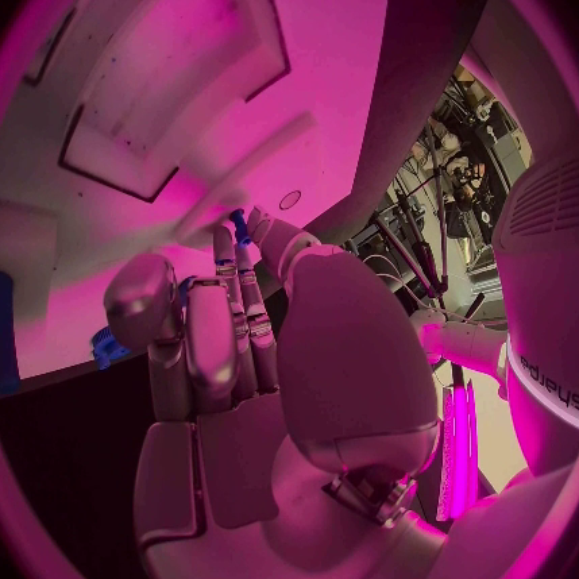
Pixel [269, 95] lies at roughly 6.5 cm from the camera.
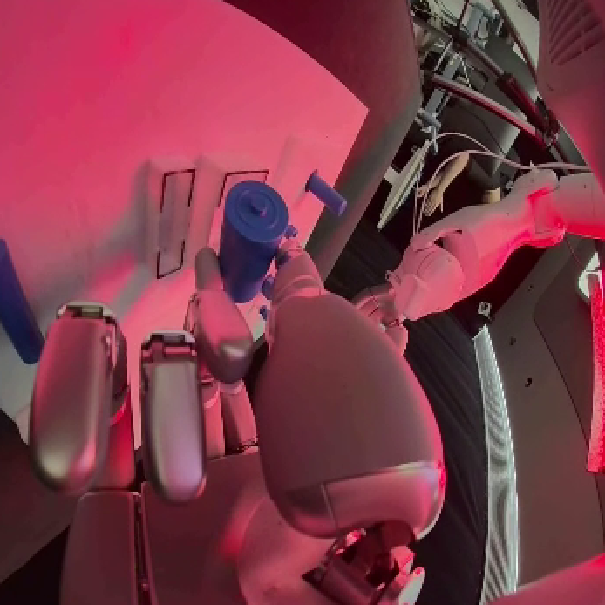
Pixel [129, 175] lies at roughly 8.0 cm from the camera.
